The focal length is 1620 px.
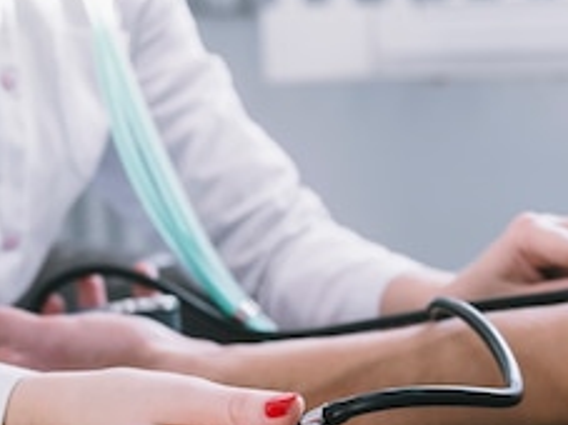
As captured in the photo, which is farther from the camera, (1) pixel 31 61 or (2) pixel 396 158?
(2) pixel 396 158

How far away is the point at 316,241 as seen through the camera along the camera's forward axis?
50.7 inches

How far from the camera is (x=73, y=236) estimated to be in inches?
98.0

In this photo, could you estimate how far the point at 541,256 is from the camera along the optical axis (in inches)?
40.5

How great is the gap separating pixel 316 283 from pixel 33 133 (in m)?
0.26

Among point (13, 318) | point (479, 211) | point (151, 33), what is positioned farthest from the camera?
point (479, 211)

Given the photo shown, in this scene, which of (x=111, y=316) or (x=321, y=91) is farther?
(x=321, y=91)

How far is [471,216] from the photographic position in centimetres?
232

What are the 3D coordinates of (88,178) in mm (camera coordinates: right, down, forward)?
(-143, -24, 1229)

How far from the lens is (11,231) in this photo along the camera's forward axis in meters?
1.10

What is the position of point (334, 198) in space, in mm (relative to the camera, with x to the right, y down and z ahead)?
(74, -20, 2413)

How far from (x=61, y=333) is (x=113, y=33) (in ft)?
0.68

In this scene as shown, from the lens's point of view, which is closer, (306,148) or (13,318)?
(13,318)

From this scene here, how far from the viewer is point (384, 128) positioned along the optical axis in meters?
2.38

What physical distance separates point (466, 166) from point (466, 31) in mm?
215

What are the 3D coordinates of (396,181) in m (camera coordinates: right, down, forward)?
(0.16, -0.05, 2.37)

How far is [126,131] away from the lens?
1104mm

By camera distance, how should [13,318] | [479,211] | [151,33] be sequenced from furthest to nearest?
[479,211] > [151,33] > [13,318]

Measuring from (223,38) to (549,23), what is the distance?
570 millimetres

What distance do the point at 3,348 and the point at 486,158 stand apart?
4.52 feet

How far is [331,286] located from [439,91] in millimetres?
1121

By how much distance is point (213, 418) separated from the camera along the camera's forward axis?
617 millimetres

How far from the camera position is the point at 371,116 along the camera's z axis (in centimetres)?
239
